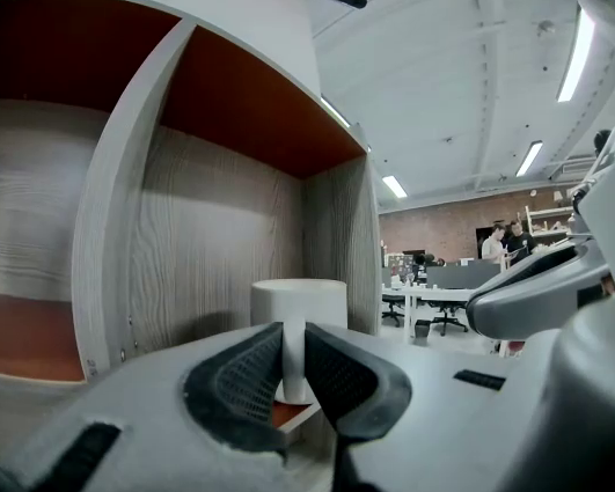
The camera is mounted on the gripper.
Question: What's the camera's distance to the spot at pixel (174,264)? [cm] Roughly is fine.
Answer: 15

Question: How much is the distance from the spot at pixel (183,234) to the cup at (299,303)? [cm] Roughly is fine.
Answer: 14

